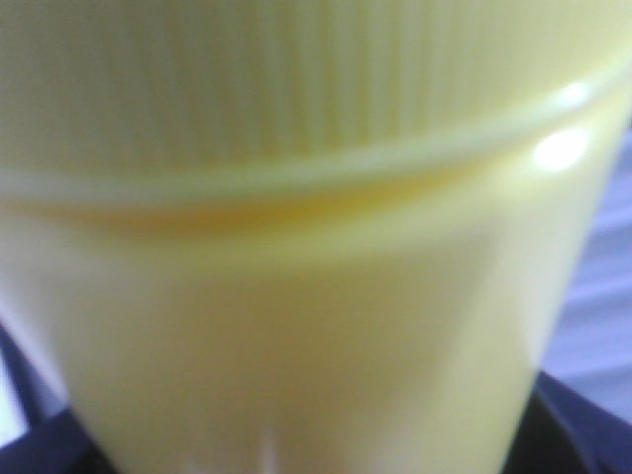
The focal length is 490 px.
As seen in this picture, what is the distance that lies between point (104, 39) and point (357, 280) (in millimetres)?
64

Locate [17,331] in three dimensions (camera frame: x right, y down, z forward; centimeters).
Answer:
(-7.3, 2.6, 12.1)

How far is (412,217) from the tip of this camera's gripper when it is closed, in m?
0.054

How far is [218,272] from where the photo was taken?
0.271 feet

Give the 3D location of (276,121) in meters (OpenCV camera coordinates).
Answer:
(-0.007, -0.020, 0.095)

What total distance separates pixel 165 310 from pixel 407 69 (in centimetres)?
10.3

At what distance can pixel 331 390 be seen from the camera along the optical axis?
86 mm

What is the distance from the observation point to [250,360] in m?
0.071

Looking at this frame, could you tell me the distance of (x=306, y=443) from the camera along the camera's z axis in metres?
0.070

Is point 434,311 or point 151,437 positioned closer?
point 151,437

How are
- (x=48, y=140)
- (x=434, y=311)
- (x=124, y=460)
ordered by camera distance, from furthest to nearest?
(x=434, y=311)
(x=48, y=140)
(x=124, y=460)

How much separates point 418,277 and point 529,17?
0.334 feet

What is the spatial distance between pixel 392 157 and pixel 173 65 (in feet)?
0.298

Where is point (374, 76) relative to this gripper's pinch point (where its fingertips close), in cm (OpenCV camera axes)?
(1.4, -7.4, 2.1)

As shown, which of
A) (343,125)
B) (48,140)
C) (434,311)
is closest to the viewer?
(48,140)

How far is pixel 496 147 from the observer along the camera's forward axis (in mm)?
187

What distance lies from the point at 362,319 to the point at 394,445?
1.9 cm

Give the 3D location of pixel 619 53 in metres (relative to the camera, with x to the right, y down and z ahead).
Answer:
(0.079, -0.044, 0.127)

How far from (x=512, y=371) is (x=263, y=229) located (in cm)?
4.9

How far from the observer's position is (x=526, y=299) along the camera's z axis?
0.180 m

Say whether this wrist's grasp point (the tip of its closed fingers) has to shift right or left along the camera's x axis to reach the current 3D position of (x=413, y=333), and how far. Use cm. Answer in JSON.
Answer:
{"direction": "right", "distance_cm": 1.8}

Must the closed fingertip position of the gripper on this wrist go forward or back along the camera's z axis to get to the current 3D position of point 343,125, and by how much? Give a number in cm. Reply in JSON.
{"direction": "forward", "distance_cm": 2.2}

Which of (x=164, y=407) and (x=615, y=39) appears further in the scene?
(x=615, y=39)

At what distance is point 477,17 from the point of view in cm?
15.0

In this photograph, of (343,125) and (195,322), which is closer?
(195,322)

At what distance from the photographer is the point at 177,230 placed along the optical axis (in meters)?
0.104

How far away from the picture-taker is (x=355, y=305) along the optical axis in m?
0.098
